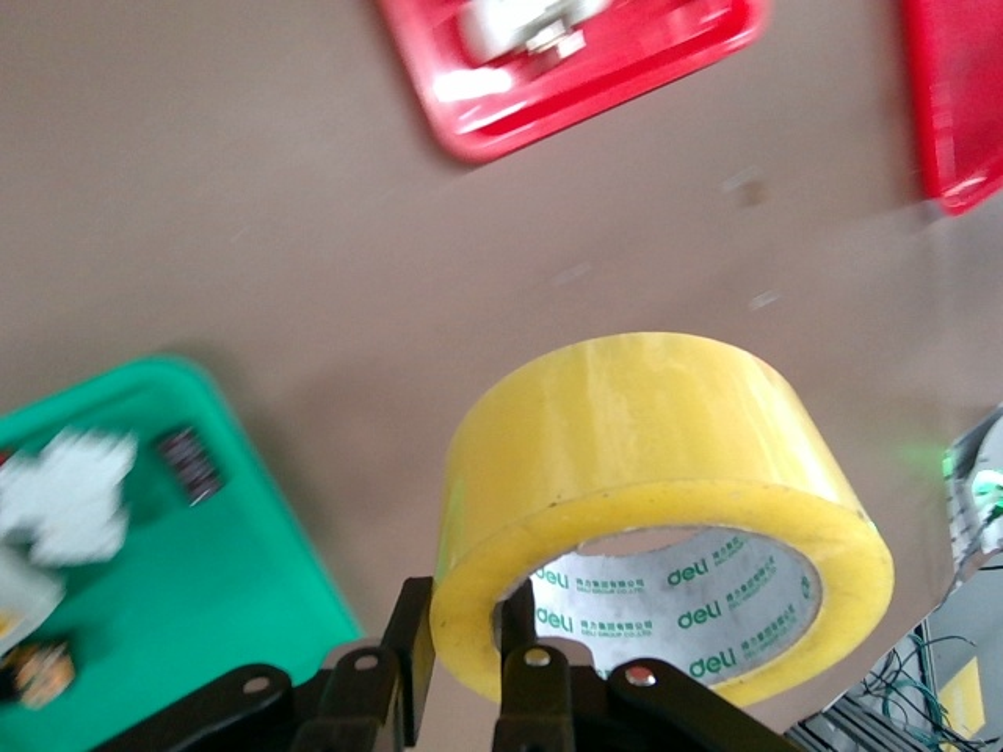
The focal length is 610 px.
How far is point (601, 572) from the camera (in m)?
0.21
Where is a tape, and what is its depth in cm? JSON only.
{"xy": [652, 477], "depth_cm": 11.9}
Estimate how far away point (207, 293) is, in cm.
42.5
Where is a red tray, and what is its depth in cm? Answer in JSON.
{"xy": [956, 35], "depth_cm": 70.1}
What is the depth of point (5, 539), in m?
0.38
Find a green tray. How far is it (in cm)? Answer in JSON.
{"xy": [213, 588], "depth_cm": 46.5}
